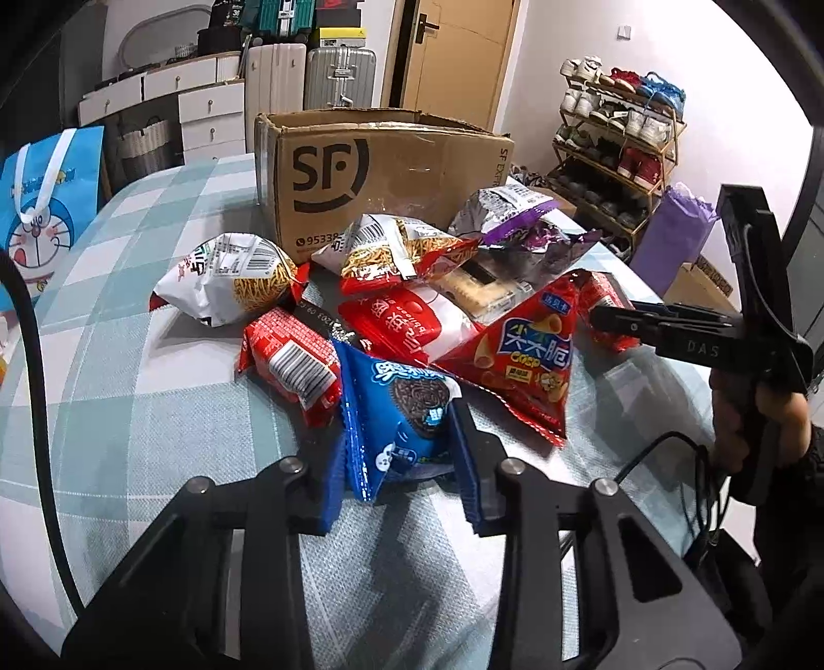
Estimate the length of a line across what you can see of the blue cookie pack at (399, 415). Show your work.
Physical size ≈ 3.6 cm
Edge pixels: (344, 422), (445, 411)
Size in pixels = sqrt((445 - 344)^2 + (422 - 411)^2) = 102 px
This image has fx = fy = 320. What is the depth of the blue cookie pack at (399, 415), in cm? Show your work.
Depth = focal length * physical size / size in pixels = 320 * 3.6 / 102 = 11.3 cm
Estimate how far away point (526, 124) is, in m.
1.864
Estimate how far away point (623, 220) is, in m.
1.169
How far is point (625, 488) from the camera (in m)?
0.132
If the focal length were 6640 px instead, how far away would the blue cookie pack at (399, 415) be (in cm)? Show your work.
Depth = focal length * physical size / size in pixels = 6640 * 3.6 / 102 = 234.4 cm
